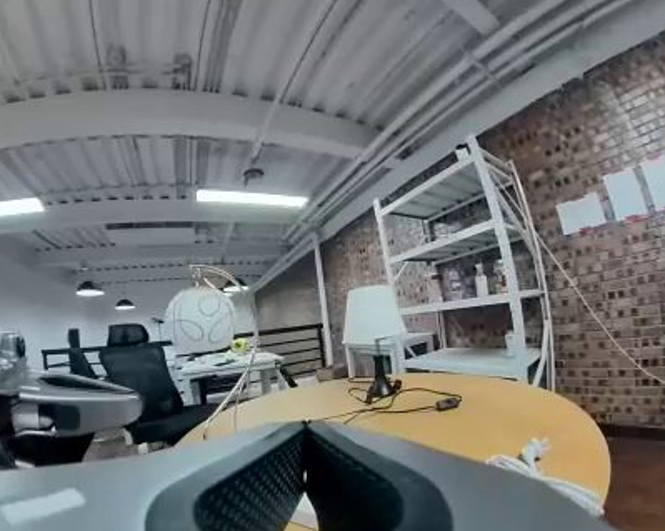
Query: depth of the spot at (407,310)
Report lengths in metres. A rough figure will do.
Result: approx. 1.72 metres
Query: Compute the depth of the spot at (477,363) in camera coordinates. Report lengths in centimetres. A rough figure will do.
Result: approx. 130 centimetres
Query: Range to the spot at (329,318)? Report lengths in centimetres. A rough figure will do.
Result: approx. 379 centimetres
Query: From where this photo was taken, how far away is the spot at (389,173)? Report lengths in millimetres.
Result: approx. 2696 millimetres
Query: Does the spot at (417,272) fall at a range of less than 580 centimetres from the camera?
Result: yes
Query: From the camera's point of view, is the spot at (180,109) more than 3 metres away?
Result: no
